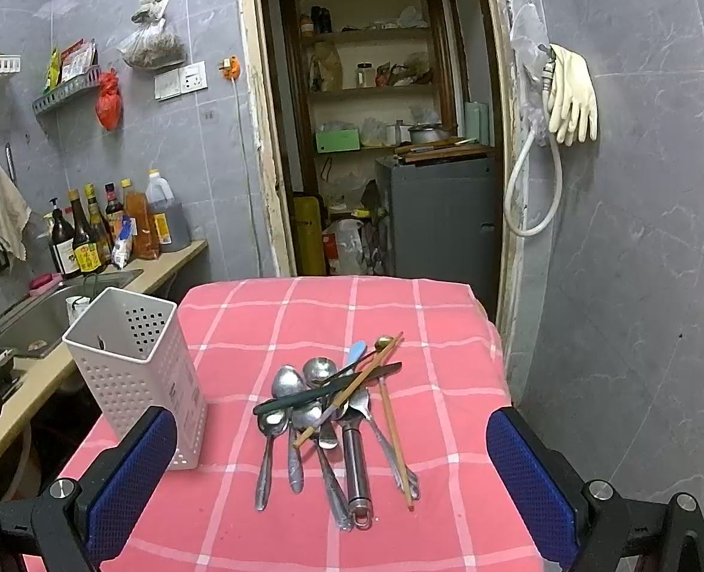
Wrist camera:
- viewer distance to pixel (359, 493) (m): 0.272
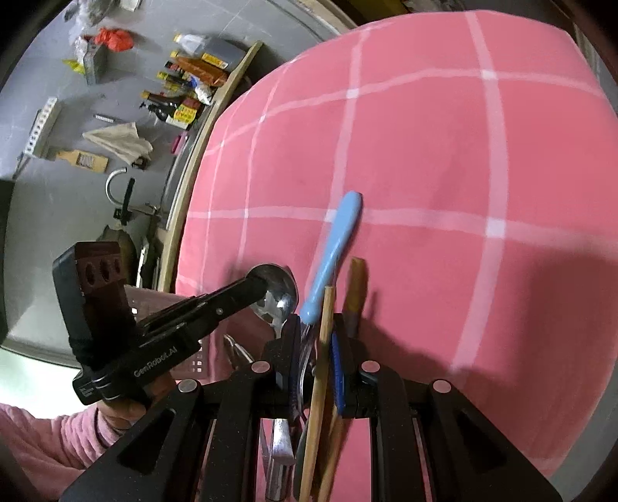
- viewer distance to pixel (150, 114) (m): 0.717
